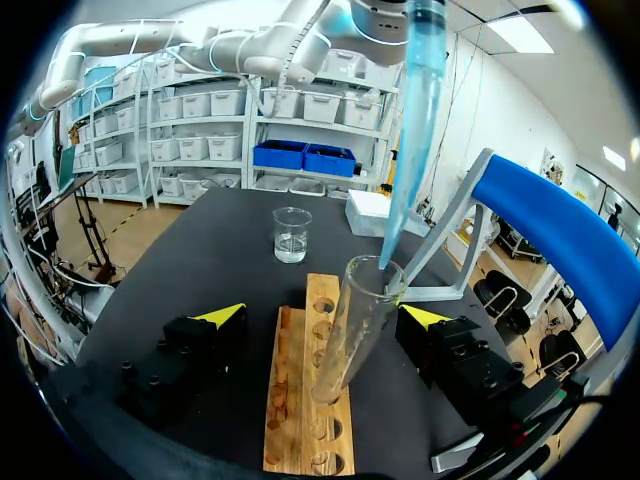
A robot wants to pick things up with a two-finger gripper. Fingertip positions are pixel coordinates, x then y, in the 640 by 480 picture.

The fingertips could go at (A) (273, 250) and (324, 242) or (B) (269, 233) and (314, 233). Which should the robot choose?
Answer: B

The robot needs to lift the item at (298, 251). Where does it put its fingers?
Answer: [[266, 228], [315, 232]]

